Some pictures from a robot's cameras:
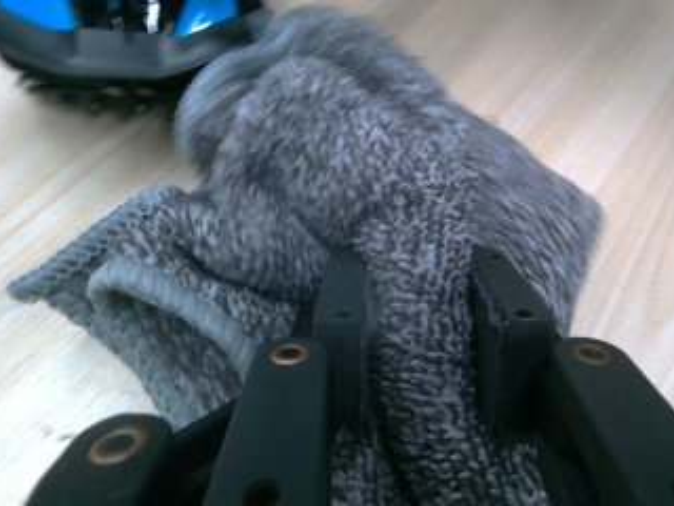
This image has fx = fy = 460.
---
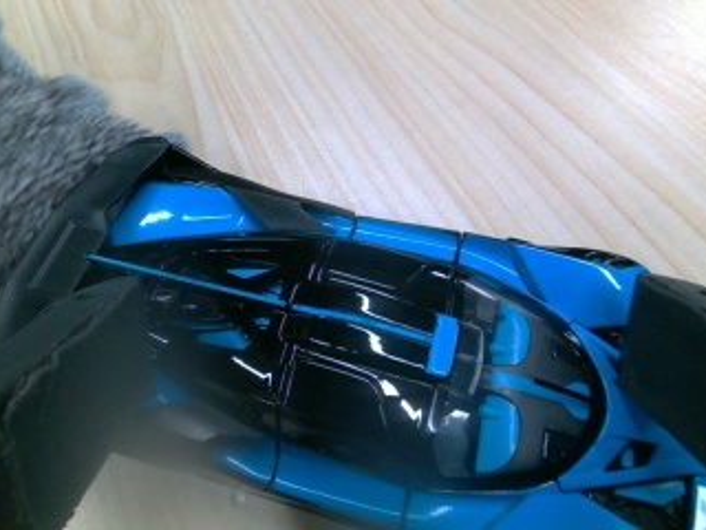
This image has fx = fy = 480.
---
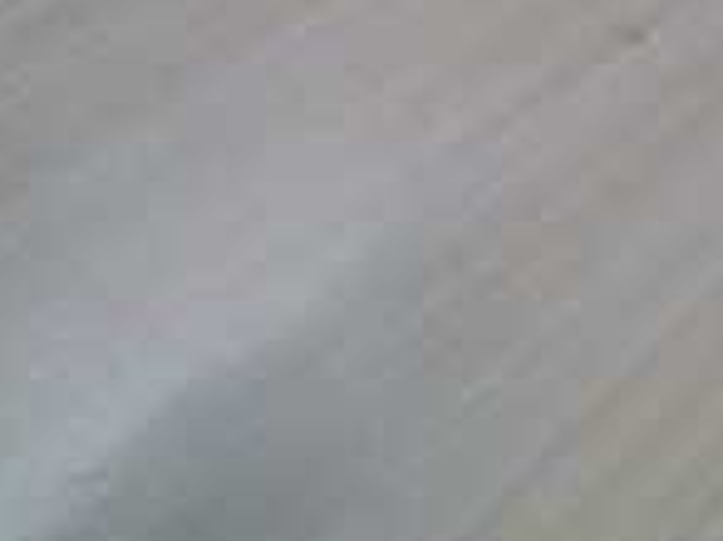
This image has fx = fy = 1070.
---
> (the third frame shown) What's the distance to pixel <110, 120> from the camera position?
174 mm
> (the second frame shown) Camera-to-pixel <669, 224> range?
135 mm
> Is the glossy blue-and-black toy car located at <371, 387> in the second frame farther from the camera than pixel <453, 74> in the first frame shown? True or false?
False
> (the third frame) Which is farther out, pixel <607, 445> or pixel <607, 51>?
Pixel <607, 51>
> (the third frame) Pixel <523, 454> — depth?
164 mm
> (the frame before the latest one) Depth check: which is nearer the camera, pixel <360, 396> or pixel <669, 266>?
Pixel <360, 396>
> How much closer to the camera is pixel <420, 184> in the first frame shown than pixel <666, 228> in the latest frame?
97 mm
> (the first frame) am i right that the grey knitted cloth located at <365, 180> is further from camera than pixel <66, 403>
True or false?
False
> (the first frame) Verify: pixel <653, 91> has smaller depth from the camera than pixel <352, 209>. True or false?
False
